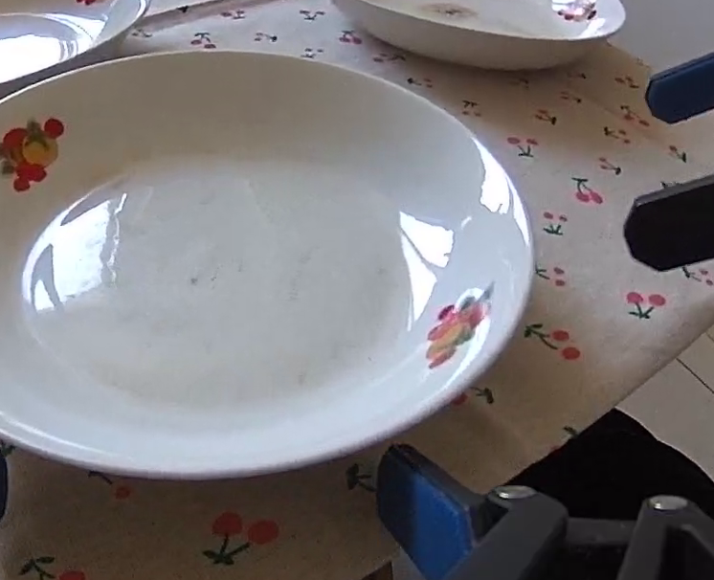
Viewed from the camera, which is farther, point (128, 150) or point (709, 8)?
point (709, 8)

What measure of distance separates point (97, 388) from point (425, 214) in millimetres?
113

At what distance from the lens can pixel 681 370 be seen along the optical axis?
979 mm

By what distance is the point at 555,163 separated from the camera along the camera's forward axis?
0.286 meters

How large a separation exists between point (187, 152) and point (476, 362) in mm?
142

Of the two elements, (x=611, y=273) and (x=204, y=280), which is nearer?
(x=204, y=280)

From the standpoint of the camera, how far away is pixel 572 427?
18.4 centimetres

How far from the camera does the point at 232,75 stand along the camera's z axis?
25.3cm

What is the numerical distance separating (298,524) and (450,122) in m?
0.138

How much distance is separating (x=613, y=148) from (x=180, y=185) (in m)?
0.191

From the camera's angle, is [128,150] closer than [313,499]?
No

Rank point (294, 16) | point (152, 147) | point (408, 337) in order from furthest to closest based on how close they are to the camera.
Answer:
point (294, 16) → point (152, 147) → point (408, 337)

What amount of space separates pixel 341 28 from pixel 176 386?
0.837 ft

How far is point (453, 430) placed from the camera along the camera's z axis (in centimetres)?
17.9

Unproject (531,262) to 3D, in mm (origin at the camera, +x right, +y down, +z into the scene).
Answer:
(44, -7, 173)

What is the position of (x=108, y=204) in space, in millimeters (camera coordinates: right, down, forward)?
(-81, -29, 223)

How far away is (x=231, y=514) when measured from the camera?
154 millimetres

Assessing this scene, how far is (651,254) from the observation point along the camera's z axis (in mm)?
163

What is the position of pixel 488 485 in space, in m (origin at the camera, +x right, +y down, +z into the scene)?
(0.033, 0.047, 0.168)

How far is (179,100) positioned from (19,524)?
0.164m

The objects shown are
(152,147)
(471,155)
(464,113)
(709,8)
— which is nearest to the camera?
(471,155)

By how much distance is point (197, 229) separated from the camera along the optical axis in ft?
0.718

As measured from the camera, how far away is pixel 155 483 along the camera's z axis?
15.7cm
